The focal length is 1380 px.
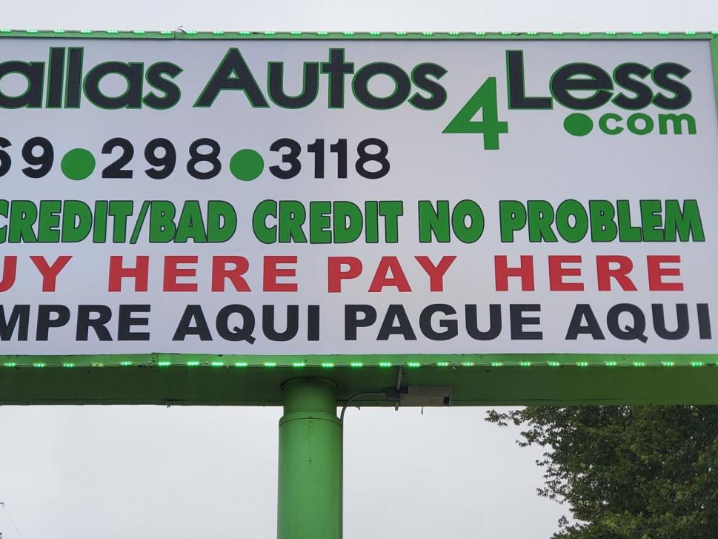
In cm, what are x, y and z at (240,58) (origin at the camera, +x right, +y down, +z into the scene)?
(-97, -172, 1126)

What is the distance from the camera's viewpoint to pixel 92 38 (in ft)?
37.2

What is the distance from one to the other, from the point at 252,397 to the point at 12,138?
2.80 m

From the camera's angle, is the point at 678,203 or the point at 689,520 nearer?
the point at 678,203

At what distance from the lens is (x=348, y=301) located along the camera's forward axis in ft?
34.2

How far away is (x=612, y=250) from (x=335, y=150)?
2296mm

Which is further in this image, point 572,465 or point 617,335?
point 572,465

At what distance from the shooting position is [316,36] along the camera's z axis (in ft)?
37.1

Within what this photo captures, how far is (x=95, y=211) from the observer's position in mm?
10660

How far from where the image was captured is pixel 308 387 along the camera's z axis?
10.5 m

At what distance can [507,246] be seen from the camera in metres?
10.6

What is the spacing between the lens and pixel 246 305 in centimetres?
1042

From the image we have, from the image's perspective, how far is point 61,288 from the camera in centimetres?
1041

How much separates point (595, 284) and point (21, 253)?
437cm

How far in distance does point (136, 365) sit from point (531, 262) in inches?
121

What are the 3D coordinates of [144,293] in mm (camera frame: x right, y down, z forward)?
(-1614, 184, 10424)

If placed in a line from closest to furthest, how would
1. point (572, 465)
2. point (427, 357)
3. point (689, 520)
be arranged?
point (427, 357) → point (689, 520) → point (572, 465)

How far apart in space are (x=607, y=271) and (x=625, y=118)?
138 centimetres

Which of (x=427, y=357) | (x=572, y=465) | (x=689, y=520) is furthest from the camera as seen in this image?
(x=572, y=465)

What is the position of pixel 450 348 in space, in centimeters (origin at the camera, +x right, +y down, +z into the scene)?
(68, 59, 1031)

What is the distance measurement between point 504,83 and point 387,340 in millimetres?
2438

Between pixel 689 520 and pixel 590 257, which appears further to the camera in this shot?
pixel 689 520

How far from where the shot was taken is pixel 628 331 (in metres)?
10.4
